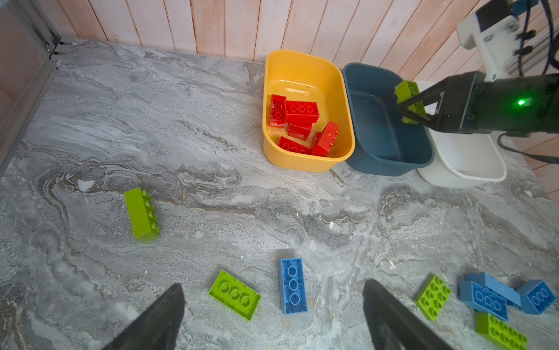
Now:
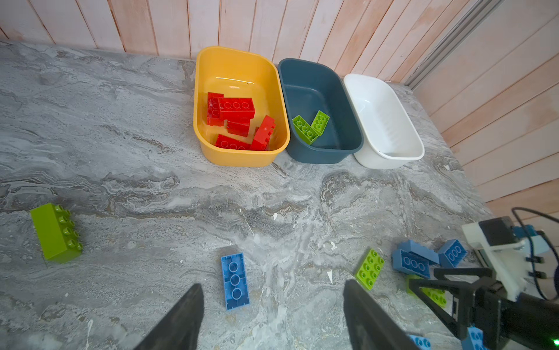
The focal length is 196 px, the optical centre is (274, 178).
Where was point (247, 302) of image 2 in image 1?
[305, 309]
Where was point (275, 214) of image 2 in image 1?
[331, 223]
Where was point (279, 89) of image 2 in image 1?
[343, 95]
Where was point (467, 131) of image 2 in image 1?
out of view
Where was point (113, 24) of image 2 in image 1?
[191, 28]
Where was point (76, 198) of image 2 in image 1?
[155, 185]
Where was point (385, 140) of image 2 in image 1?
[454, 155]
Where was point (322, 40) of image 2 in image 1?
[388, 44]
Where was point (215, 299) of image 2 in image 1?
[272, 300]
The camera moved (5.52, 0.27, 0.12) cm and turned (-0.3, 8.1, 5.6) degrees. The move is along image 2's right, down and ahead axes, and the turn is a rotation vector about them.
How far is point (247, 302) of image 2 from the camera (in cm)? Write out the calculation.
Match in image 1: (305, 309)
Lens distortion: small, but non-square pixels can throw off triangulation
Depth ≈ 26.4 cm
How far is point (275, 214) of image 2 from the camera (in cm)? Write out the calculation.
Match in image 1: (331, 223)
Lens distortion: small
Without the rotation = (331, 223) rotated by (0.3, -8.1, -5.6) degrees = (306, 216)
Shift in x = 306 - 275 = 31 px
Pixels from centre = 306 - 274 = 32 px
Depth = (focal length · move right - pixels from centre · move ahead) / shift = (196 · 5.52 - 32 · 0.12) / 31 = (1081.92 - 3.84) / 31 = 1078.08 / 31 = 34.8 cm
